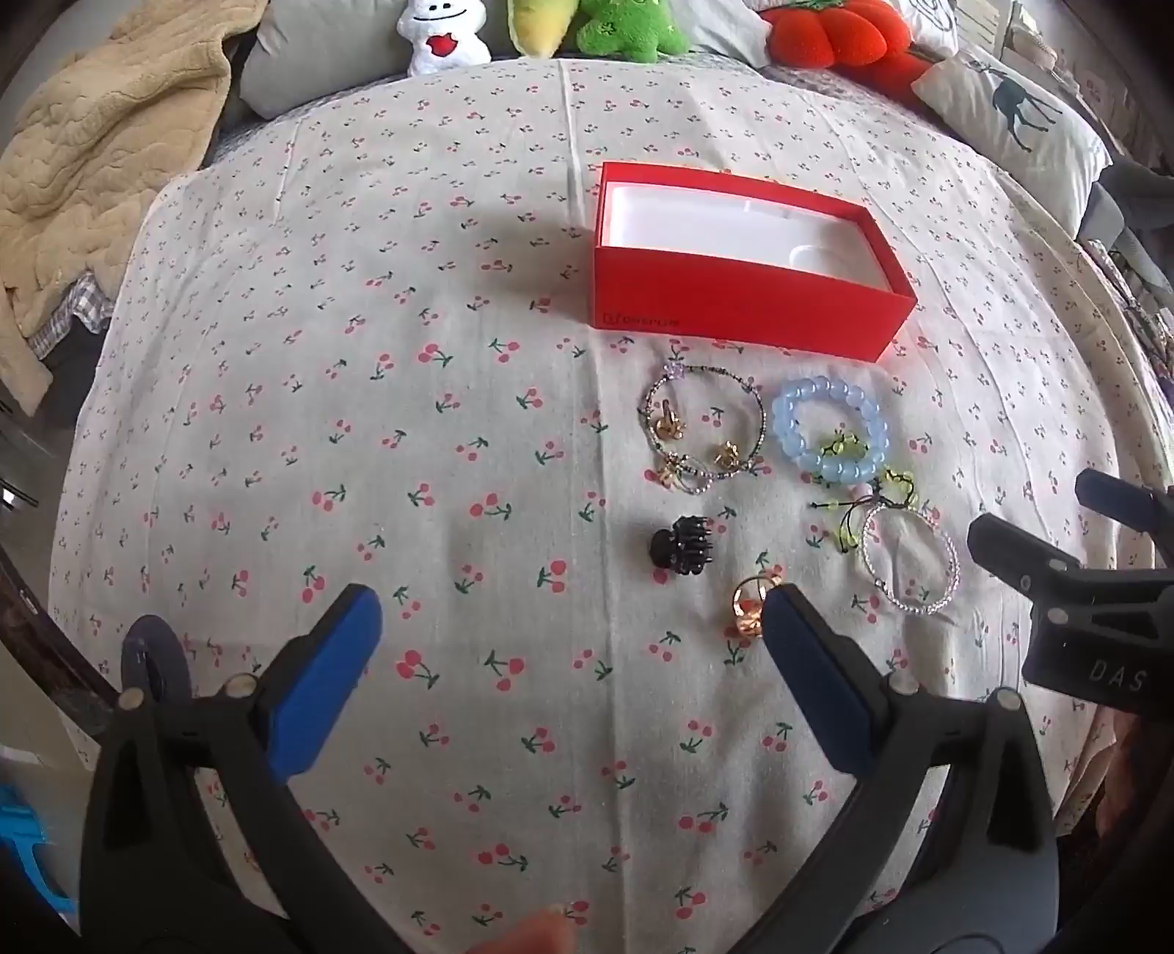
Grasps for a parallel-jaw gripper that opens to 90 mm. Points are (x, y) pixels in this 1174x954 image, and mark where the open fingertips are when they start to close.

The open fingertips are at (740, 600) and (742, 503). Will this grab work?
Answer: No

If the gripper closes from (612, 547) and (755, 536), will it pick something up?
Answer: Yes

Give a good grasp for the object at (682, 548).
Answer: [[642, 547], [730, 547]]

